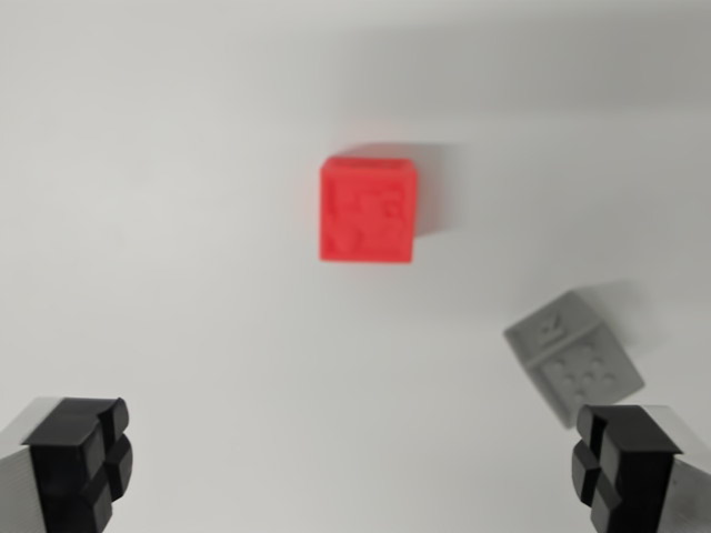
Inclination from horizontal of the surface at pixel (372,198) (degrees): 1°
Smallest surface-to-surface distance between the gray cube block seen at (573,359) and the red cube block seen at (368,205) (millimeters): 95mm
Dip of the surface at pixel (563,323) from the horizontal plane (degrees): 87°
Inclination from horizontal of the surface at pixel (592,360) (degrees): 1°
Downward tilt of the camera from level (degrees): 73°
